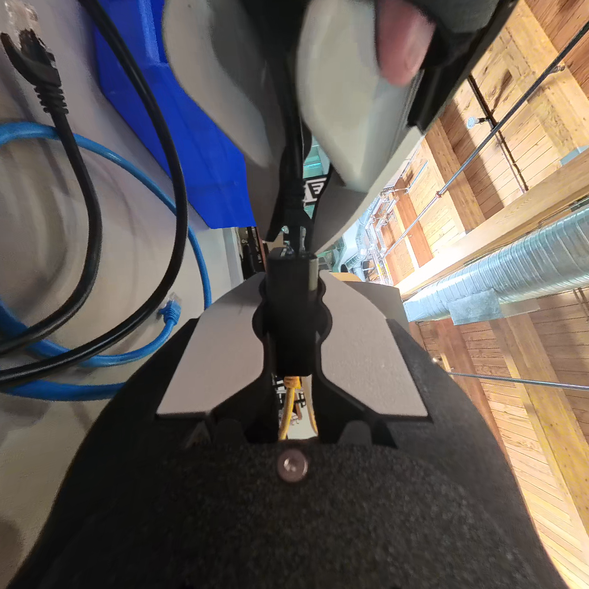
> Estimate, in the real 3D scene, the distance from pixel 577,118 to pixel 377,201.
2.80 metres
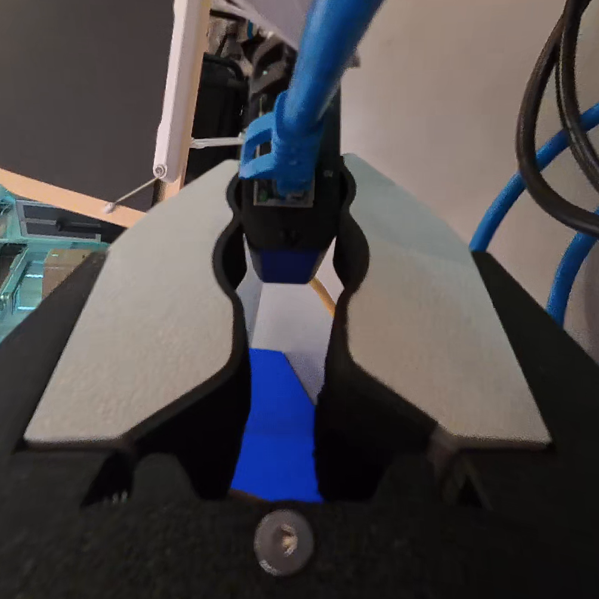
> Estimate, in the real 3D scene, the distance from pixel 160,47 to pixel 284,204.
0.39 metres
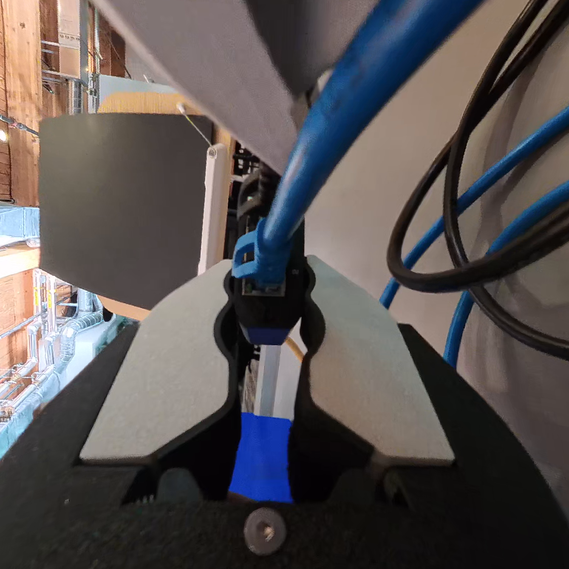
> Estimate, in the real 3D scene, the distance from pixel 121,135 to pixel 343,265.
0.40 metres
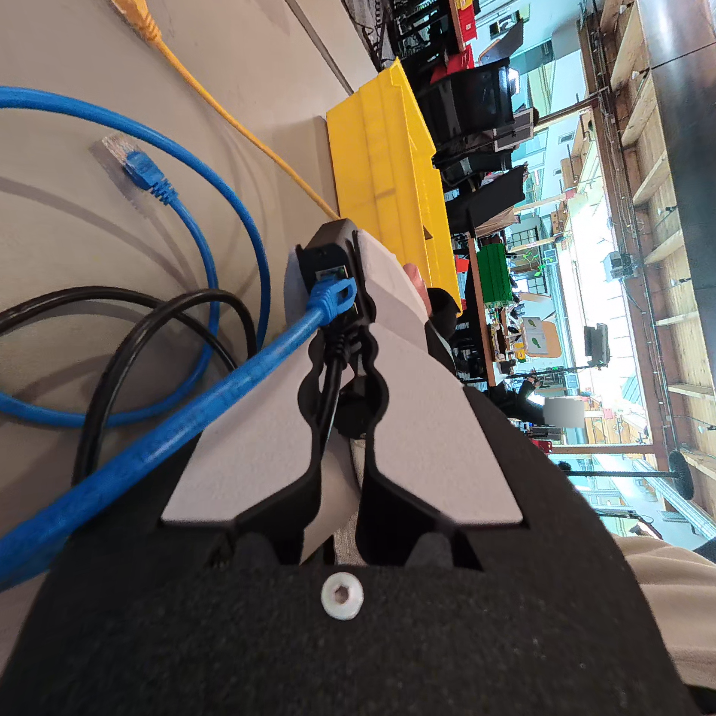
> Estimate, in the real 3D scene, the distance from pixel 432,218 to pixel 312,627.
0.61 metres
